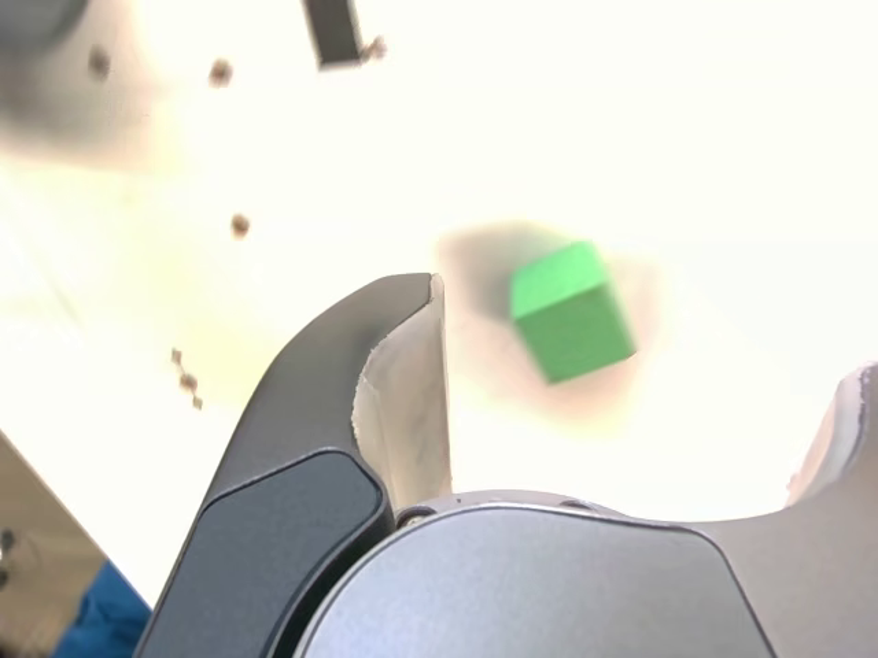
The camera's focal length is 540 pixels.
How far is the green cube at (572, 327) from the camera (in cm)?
23.9
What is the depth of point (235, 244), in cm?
26.0
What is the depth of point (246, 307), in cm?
28.2
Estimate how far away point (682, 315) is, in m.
0.258
